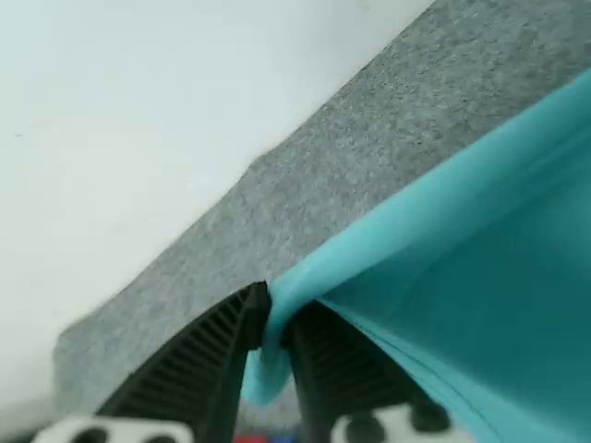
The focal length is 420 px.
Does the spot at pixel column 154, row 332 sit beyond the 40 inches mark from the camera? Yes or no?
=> no
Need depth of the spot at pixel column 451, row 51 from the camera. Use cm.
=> Its depth is about 33.1 centimetres.
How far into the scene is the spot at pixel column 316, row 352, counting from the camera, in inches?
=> Roughly 4.0 inches.
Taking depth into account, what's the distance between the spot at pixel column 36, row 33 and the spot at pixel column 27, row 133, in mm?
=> Estimated: 82 millimetres.
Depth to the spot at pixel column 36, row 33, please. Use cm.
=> Roughly 27.9 centimetres from the viewpoint.
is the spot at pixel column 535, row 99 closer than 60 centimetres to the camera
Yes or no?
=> yes
